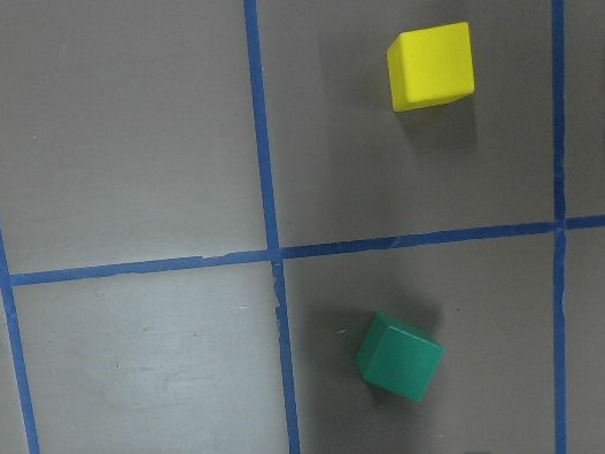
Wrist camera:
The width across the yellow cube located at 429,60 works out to 5.9 cm.
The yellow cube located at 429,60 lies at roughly 38.4 cm from the camera.
